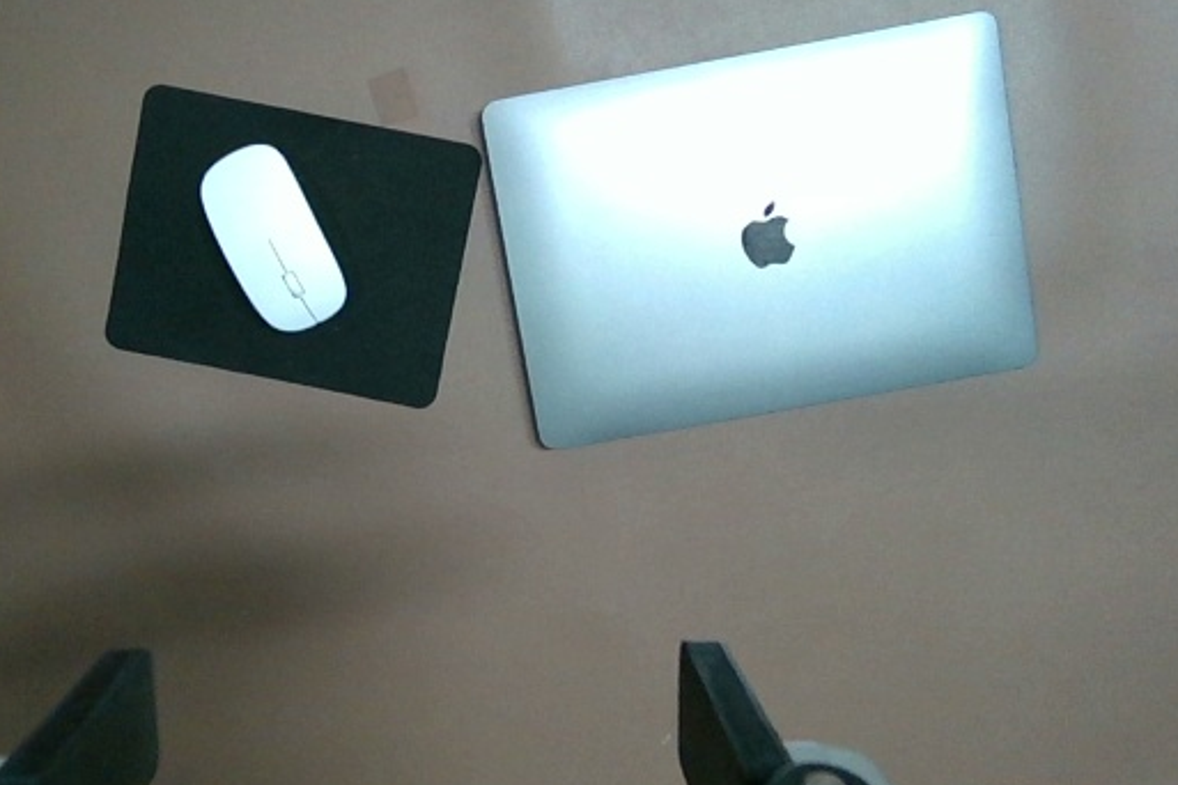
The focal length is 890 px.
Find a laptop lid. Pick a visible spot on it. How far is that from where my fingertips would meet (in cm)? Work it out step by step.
Where the fingertips would meet: pixel (422, 665), depth ≈ 16.4 cm
Laptop lid: pixel (763, 232), depth ≈ 52.3 cm
Forward = object depth - fingertip depth = 52.3 - 16.4 = 35.9 cm
Right of the fingertips ≈ 17.8 cm
Down from the fingertips ≈ -11.9 cm
Total distance = √(forward² + right² + down²) = √(35.9² + 17.8² + (-11.9)²) = 41.8 cm
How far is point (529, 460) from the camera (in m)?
0.548
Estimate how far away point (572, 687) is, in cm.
56.3
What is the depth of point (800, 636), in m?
0.556
